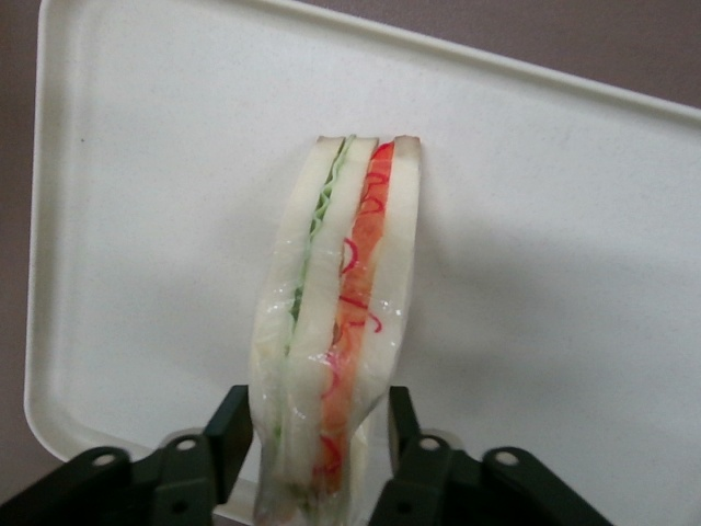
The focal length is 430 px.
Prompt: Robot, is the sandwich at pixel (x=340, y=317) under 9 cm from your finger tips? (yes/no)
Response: yes

